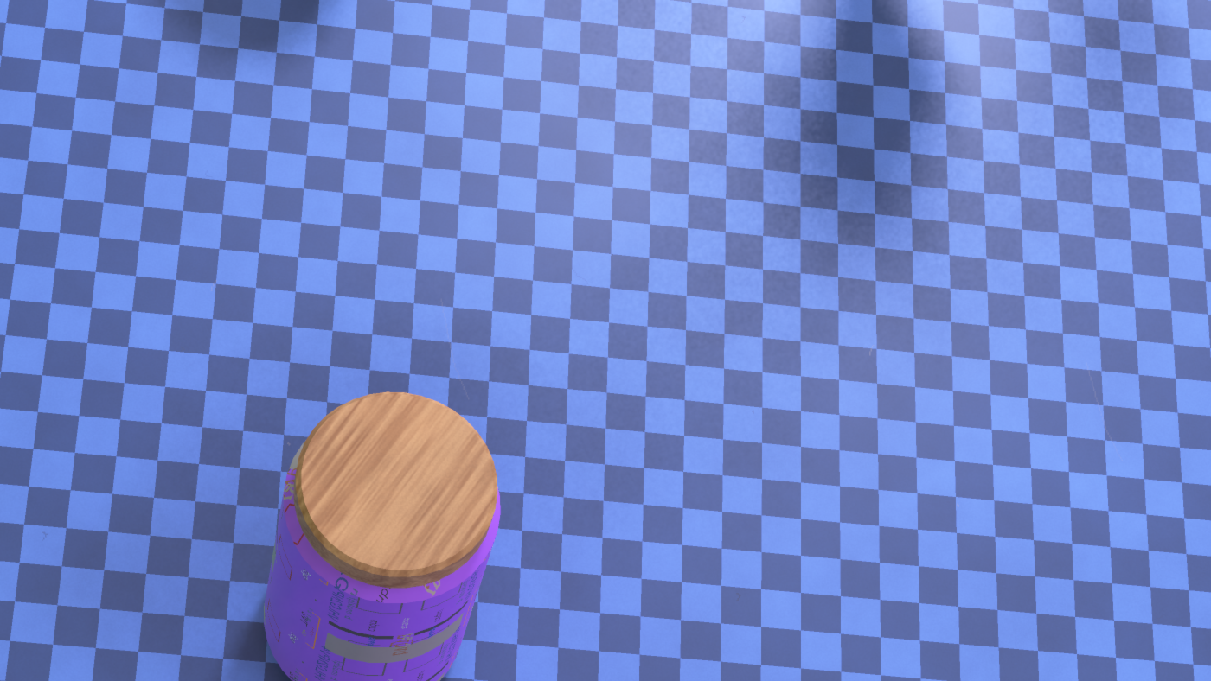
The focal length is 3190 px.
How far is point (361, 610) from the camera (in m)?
1.22
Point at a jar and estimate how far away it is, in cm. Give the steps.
Position in the image: (381, 543)
Edge pixels: (277, 524), (487, 560)
Size in pixels = √((487 - 277)² + (560 - 524)²) = 213 px
Real size ≈ 8.2 cm
Depth = focal length × real size / size in pixels = 3190 × 8.2 / 213 = 122.8 cm
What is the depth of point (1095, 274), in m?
1.48
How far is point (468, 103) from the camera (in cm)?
146.5
